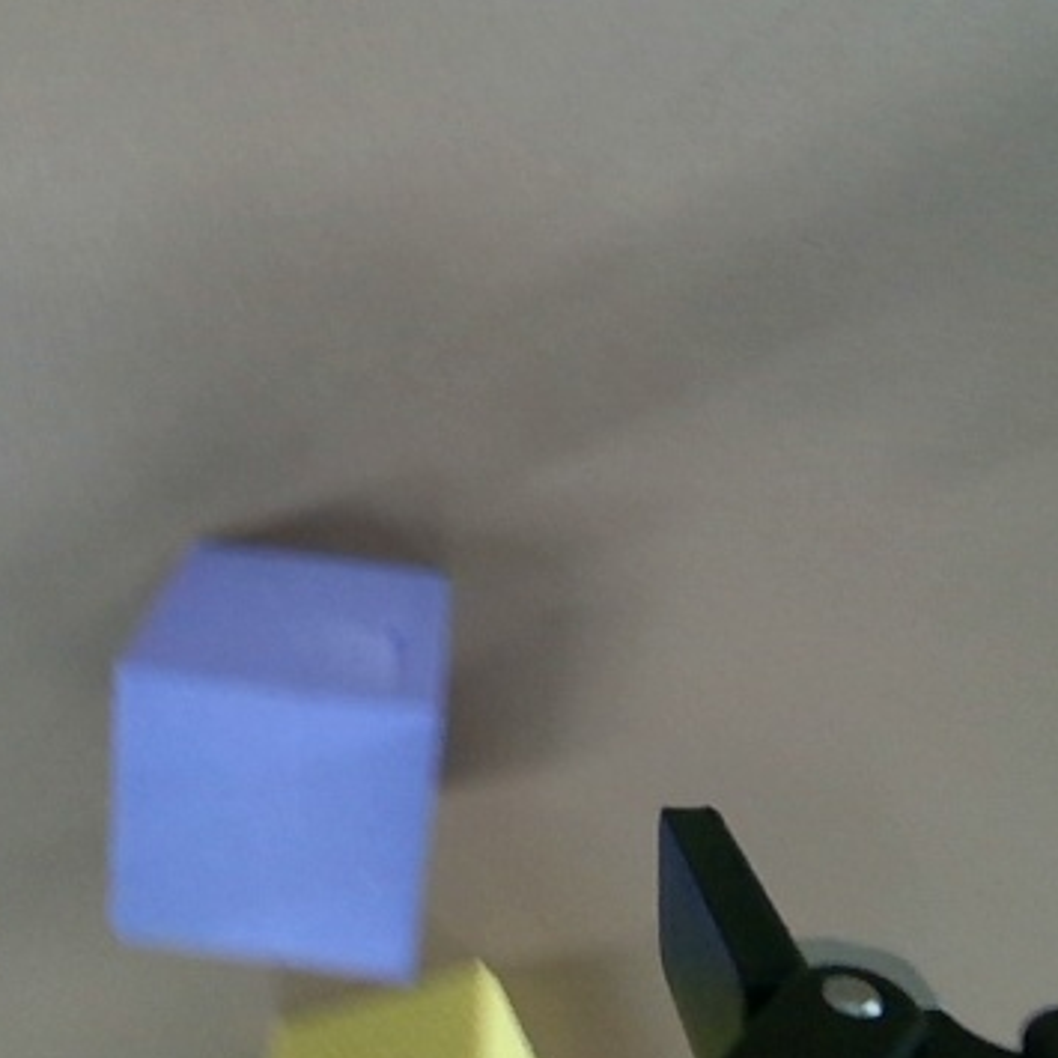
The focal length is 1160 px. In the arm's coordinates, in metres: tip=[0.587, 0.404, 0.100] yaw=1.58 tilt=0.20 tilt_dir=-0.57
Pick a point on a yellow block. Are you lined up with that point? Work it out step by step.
Yellow block: pixel (439, 1050)
Going straight down, the gripper lands at: (389, 570)
Offset right in the image: about 0.012 m
Offset up in the image: about -0.118 m
Image right, in the arm's axes = (cos(yaw), sin(yaw)) = (cos(1.58), sin(1.58)) = (-0.009, 1.000)
Image up, in the arm's axes = (-sin(yaw), cos(yaw)) = (-1.000, -0.009)
Move = offset right * image right + offset up * image up = 0.012 * (-0.009, 1.000) + (-0.118) * (-1.000, -0.009) = (0.118, 0.013) m
Goal = tip + move = (0.587, 0.404) + (0.118, 0.013) = (0.705, 0.417) m
Distance to move = sqrt(0.118^2 + 0.013^2) = 0.119 m
Lined up (within 0.02 m)? 0.119 >= 0.02, so no
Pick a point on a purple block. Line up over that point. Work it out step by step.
Purple block: pixel (281, 675)
Going straight down, the gripper lands at: (389, 570)
Offset right in the image: about -0.016 m
Offset up in the image: about -0.004 m
Image right, in the arm's axes = (cos(yaw), sin(yaw)) = (cos(1.58), sin(1.58)) = (-0.009, 1.000)
Image up, in the arm's axes = (-sin(yaw), cos(yaw)) = (-1.000, -0.009)
Move = offset right * image right + offset up * image up = -0.016 * (-0.009, 1.000) + (-0.004) * (-1.000, -0.009) = (0.004, -0.016) m
Goal = tip + move = (0.587, 0.404) + (0.004, -0.016) = (0.591, 0.388) m
Distance to move = sqrt(0.004^2 + (-0.016)^2) = 0.016 m
Lined up before moving (within 0.02 m)? 0.016 < 0.02, so yes
